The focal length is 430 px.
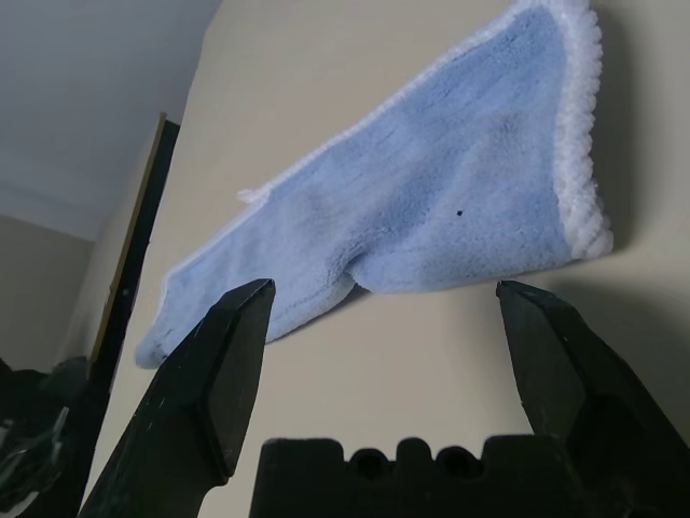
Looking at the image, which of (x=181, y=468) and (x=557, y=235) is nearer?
(x=181, y=468)

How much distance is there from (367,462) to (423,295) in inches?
5.60

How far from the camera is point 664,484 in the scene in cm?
6.3

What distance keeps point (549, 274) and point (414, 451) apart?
117 mm

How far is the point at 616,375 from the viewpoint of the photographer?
7.8 centimetres

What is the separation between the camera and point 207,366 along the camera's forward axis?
8.3 centimetres

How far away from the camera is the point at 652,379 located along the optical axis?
0.121 meters

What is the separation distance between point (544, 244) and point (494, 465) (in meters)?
0.110

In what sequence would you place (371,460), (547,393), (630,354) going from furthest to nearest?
(630,354)
(547,393)
(371,460)

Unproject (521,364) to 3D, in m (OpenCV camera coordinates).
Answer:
(0.047, 0.027, 0.107)

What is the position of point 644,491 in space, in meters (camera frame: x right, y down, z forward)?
(0.049, 0.037, 0.067)

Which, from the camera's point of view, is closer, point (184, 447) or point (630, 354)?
point (184, 447)

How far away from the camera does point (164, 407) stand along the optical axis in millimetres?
74

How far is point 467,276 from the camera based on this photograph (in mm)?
176

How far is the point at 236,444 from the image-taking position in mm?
93

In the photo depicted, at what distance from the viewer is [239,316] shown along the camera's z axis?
9.9cm

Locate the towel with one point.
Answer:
[430,217]

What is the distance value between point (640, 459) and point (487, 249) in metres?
0.107
